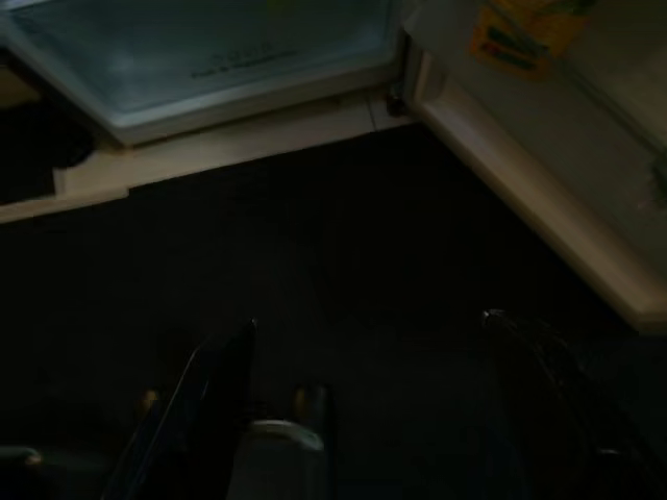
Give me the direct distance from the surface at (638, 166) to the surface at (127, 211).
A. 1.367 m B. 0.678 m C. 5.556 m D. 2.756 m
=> B
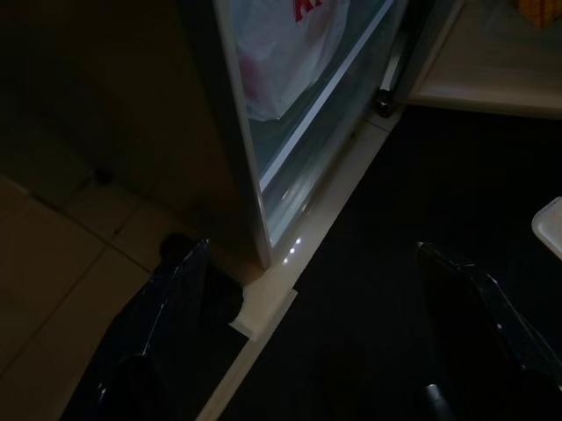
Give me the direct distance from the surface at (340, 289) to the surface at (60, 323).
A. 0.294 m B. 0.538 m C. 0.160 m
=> B
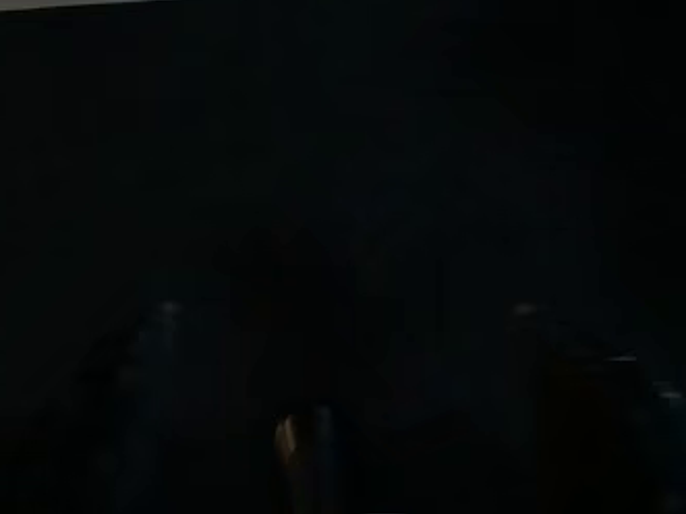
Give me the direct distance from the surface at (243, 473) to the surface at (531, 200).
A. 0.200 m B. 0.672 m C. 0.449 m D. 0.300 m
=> D
